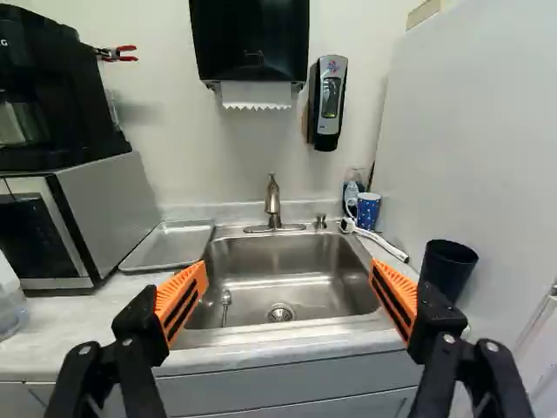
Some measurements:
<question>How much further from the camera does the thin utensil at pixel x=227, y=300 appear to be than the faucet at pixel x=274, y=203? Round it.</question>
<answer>Around 0.17 meters, I think.</answer>
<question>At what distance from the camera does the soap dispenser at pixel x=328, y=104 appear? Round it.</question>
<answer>It's about 0.71 meters away.</answer>
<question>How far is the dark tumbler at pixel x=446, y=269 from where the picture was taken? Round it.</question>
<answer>Somewhere near 0.40 meters.</answer>
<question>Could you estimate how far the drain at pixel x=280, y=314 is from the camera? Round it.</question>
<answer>That's 0.74 meters.</answer>
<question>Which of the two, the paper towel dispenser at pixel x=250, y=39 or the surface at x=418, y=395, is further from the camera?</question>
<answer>The paper towel dispenser at pixel x=250, y=39.</answer>
